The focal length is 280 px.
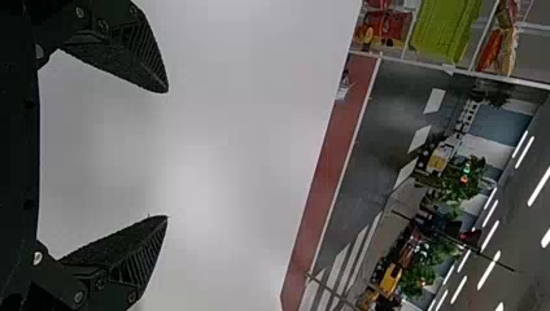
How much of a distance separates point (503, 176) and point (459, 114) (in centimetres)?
255.4

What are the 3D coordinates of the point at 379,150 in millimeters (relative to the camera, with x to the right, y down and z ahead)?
(1558, -49, 4196)

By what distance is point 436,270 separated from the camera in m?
9.144

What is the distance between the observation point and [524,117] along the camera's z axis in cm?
938.6

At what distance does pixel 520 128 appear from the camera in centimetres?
932.9

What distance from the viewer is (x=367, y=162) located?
12.890 feet

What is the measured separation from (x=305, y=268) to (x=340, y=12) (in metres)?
3.587

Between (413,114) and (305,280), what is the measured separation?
355.2 centimetres

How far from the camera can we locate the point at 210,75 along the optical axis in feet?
0.957

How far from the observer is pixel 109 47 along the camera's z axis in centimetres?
13.8

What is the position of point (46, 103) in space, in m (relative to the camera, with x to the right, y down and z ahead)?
(-0.158, -0.036, 0.192)

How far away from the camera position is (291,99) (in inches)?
16.66

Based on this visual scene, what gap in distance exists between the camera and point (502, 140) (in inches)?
372.83

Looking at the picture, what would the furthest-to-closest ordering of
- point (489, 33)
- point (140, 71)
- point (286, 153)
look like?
point (489, 33) > point (286, 153) > point (140, 71)

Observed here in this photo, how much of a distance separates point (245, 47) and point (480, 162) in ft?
35.170

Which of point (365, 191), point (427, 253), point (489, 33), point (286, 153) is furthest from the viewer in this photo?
point (427, 253)

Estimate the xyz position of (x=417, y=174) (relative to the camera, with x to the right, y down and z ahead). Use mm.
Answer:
(4122, 583, 8131)

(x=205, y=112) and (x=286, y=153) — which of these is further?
(x=286, y=153)

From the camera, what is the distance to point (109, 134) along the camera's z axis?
0.767 ft

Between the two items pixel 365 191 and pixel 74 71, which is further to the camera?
pixel 365 191

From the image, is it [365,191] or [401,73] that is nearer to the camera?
[401,73]

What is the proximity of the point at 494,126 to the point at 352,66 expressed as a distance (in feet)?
32.123

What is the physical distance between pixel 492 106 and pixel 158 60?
12503 mm
